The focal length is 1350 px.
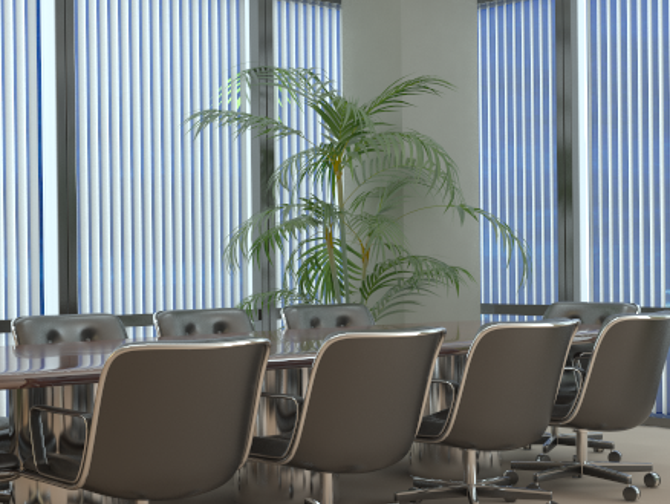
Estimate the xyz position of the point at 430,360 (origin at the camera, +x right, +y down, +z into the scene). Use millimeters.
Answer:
(368, 420, 5220)

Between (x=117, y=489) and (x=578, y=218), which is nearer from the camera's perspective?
(x=117, y=489)

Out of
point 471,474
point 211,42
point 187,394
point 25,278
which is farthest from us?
point 211,42

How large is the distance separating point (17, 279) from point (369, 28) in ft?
10.3

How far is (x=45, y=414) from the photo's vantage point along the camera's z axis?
17.1ft

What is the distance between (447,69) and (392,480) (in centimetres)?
381

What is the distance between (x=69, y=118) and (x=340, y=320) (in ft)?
6.93

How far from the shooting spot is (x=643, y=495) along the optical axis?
6338 millimetres

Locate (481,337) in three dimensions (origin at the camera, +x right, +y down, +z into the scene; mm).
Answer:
(587, 345, 5450)

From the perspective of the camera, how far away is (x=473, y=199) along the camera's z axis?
9864 mm

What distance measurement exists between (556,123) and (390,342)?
503 cm

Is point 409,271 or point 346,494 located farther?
point 409,271

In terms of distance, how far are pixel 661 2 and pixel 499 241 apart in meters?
2.09

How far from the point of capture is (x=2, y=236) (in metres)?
8.12

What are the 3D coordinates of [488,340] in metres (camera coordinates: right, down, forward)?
(0.62, 0.36, 5.48)

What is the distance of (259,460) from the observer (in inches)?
202

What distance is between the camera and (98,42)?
865 cm

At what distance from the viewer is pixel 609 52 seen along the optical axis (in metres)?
9.25

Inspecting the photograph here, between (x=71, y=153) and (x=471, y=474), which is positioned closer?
(x=471, y=474)

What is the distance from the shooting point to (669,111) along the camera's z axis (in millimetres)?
8970

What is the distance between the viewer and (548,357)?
5.64 m

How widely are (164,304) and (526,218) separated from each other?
2.75 m

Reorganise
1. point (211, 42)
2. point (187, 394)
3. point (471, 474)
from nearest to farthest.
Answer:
point (187, 394)
point (471, 474)
point (211, 42)
